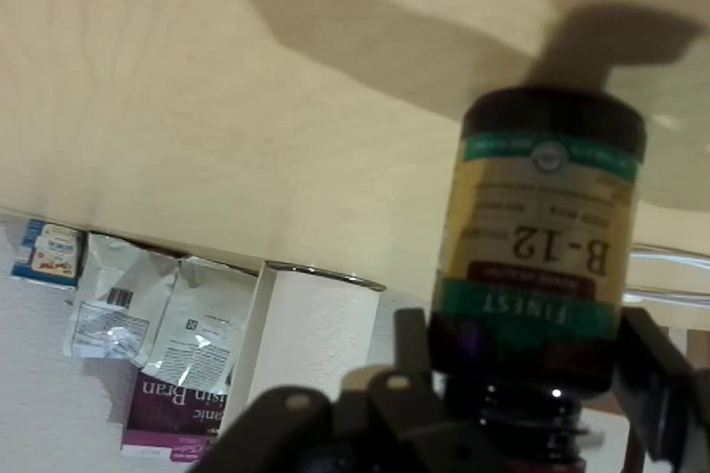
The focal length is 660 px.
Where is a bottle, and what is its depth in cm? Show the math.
Position in the image: (553, 141)
Edge pixels: (439, 261), (623, 287)
Span in pixels = sqrt((623 - 439)^2 + (287 - 261)^2) = 186 px
True span: about 4.3 cm
Distance from the camera = focal length * true span / span in pixels = 660 * 4.3 / 186 = 15.3 cm
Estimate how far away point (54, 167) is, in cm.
40.1
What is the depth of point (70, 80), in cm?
22.1
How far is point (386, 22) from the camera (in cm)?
14.1
